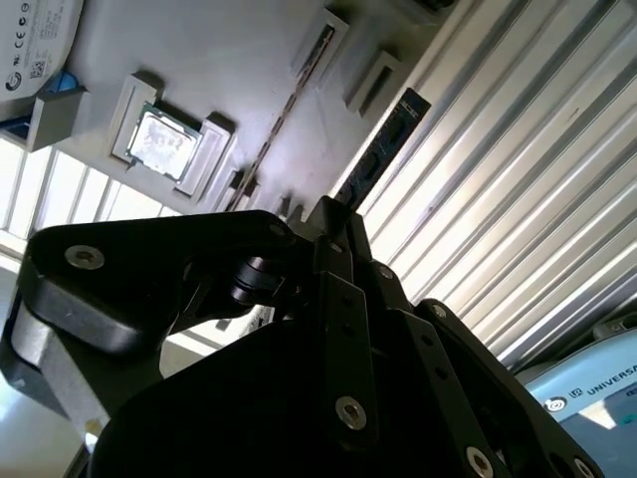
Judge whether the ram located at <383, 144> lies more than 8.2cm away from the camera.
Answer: yes
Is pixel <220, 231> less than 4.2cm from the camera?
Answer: no
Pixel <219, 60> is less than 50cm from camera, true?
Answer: yes
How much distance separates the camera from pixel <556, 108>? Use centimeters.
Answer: 23.6
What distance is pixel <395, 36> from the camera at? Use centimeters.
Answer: 21.5
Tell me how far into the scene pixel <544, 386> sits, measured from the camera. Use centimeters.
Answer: 30.1
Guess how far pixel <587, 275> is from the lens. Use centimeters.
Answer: 29.4
